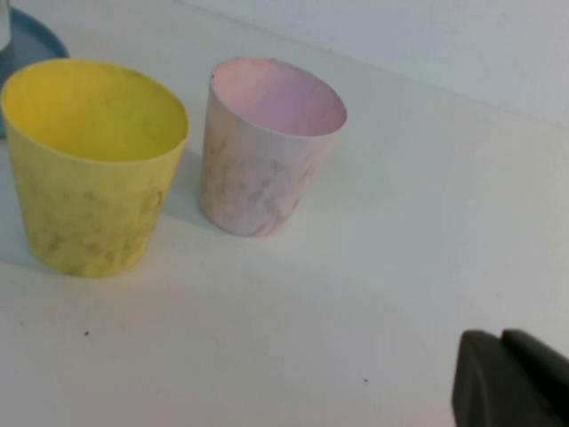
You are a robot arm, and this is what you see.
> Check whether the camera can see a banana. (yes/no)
no
> closer one? the yellow cup at pixel (x=90, y=170) / the surface at (x=524, y=181)
Don't guess: give 'NOT_FOUND' if it isn't shown.
the yellow cup at pixel (x=90, y=170)
> Can you see the pink cup? (yes/no)
yes
